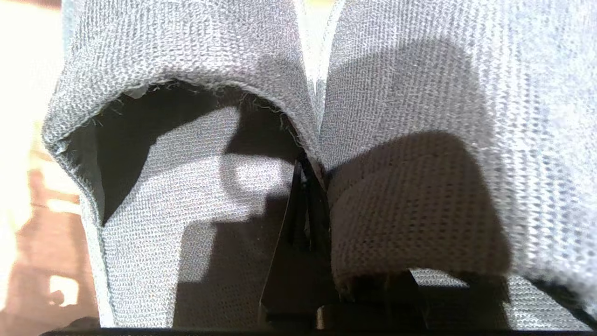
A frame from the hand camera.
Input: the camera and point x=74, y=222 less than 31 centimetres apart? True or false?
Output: False
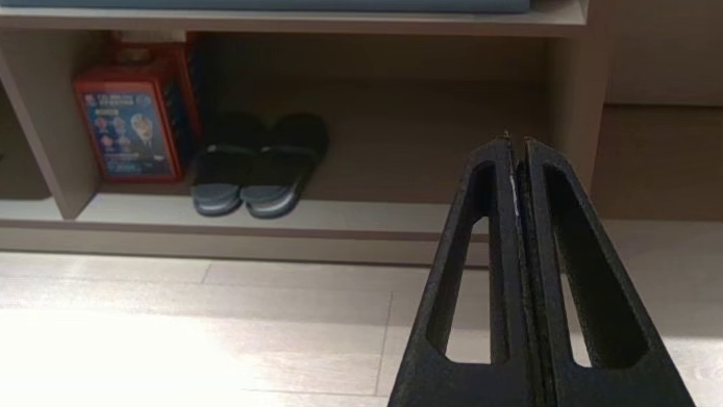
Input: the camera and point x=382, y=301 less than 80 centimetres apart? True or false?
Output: False
